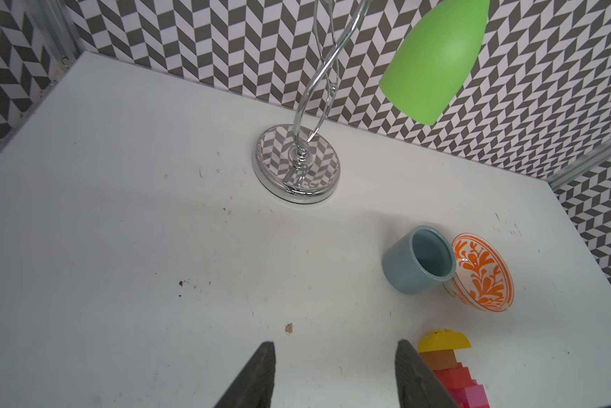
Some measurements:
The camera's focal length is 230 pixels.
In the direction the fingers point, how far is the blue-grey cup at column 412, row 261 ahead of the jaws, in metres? Approximately 0.184 metres
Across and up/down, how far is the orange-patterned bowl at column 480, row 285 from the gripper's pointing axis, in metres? Right: 0.258 metres, then down: 0.190 metres
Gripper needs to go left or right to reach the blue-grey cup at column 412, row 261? Right
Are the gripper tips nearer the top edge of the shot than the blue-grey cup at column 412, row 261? No
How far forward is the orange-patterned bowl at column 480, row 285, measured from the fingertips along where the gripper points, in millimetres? Approximately 239 millimetres
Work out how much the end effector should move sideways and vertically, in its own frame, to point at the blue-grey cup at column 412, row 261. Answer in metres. Right: 0.113 metres, then down: 0.103 metres
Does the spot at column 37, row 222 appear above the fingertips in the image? Yes
